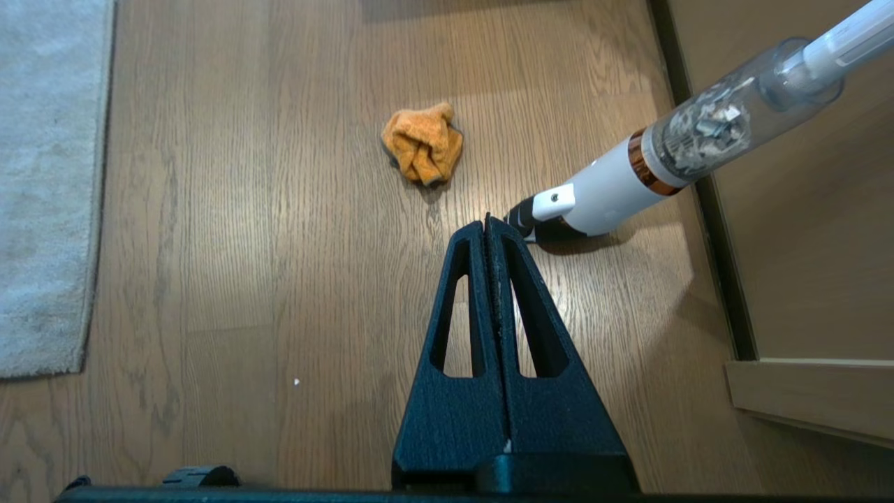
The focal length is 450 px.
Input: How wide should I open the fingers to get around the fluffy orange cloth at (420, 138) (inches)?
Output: About 4.1 in
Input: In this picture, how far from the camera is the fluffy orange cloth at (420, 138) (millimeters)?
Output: About 614 mm
